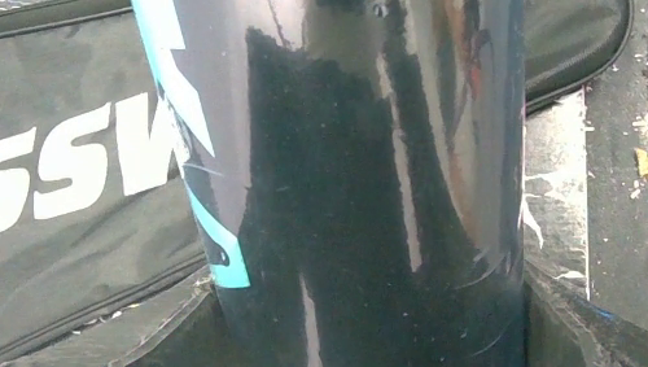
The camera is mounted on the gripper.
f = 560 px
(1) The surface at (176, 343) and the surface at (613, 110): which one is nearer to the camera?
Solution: Going with the surface at (176, 343).
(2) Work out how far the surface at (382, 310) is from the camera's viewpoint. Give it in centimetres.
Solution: Somewhere near 8.8 cm.
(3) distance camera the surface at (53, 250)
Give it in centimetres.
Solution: I'd say 29.1 cm.
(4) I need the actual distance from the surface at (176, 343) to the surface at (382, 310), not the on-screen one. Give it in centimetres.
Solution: Somewhere around 3.8 cm.
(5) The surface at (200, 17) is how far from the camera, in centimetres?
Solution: Around 7.4 cm.
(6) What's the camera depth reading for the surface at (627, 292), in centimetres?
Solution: Somewhere near 23.2 cm.
